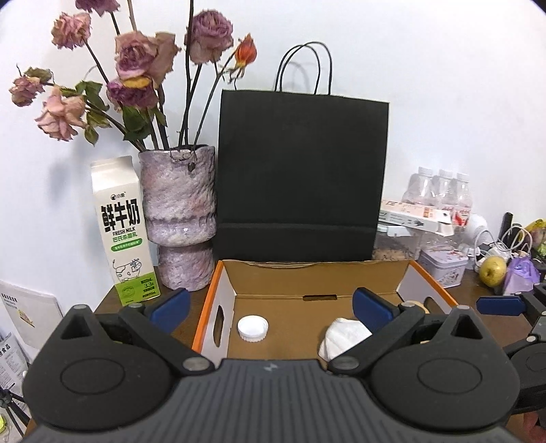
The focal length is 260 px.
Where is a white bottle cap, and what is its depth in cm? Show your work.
Location: (253, 328)
Opposite edges: (237, 328), (268, 328)
Size in pixels = 268 − 237 = 31 px
True size ≈ 4.0 cm
Depth = focal length × true size / size in pixels = 260 × 4.0 / 31 = 33.5 cm
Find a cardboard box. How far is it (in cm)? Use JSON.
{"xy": [300, 297], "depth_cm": 40.4}
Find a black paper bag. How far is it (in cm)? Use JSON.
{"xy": [302, 160], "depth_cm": 35.0}
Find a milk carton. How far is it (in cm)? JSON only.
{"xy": [116, 186], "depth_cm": 30.2}
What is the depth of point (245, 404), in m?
0.04
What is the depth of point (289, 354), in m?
0.29
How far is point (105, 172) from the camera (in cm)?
30.3
